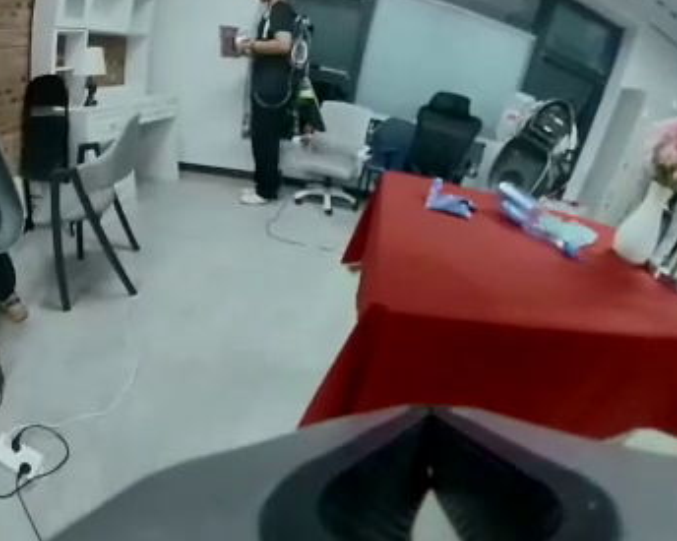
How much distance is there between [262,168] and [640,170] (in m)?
3.622

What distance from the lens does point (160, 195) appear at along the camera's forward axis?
2.358 metres

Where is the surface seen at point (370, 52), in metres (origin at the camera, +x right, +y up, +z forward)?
(0.206, 2.099, 2.482)

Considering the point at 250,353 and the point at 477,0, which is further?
the point at 477,0

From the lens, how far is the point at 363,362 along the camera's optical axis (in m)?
0.328

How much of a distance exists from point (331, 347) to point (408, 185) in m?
0.819

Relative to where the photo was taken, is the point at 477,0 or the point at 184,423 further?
the point at 477,0

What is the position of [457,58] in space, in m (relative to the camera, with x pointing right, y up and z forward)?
(1.054, 2.116, 2.368)

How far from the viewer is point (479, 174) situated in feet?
8.552

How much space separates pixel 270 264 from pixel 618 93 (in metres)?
3.747

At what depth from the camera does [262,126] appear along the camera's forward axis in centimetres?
209.0

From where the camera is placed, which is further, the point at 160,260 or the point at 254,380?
the point at 160,260

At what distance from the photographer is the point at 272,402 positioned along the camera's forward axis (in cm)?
104.0

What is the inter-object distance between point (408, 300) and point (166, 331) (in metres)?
1.258

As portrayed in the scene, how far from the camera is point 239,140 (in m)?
2.752

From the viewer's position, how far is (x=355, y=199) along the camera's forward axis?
8.681ft

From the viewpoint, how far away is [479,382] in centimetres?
32.3

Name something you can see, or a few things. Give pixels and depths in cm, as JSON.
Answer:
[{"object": "trash", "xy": [557, 225], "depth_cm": 58.7}]
